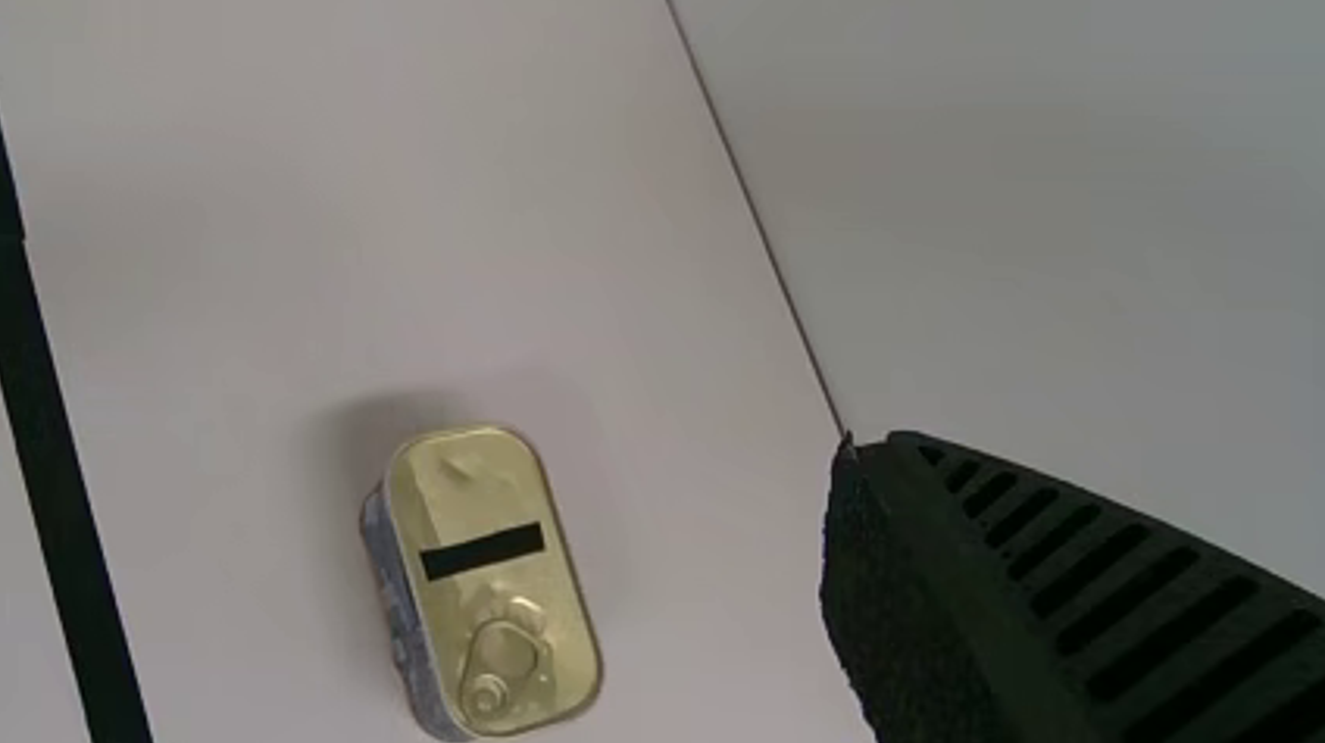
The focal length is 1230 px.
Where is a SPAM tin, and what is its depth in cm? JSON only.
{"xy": [485, 582], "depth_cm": 39.8}
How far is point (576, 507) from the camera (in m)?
0.47
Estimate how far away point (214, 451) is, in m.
0.43
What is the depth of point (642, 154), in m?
0.54
